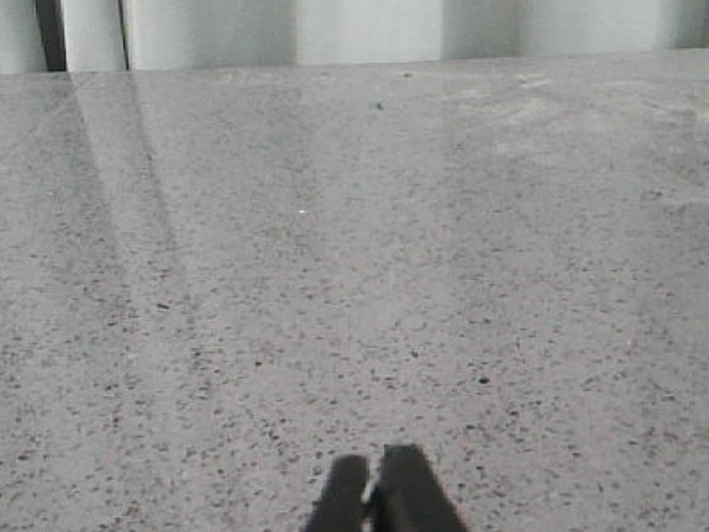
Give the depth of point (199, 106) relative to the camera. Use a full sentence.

Measured from the camera, point (199, 106) is 565 millimeters away.

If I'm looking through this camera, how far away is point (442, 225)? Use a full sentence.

In this image, the depth of point (442, 225) is roughly 386 millimeters.

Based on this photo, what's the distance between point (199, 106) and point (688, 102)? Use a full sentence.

Measured point to point, point (199, 106) and point (688, 102) are 303 millimeters apart.

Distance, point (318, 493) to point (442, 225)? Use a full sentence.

Measured point to point, point (318, 493) and point (442, 225) are 178 millimeters apart.

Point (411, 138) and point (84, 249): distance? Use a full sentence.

The 3D distance between point (411, 138) and point (84, 249) comes to 198 millimeters.

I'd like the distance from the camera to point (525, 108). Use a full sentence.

Seen from the camera, point (525, 108) lies at a depth of 535 millimeters.

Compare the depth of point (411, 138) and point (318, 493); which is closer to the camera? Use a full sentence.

Looking at point (411, 138) and point (318, 493), the camera sits closer to point (318, 493).

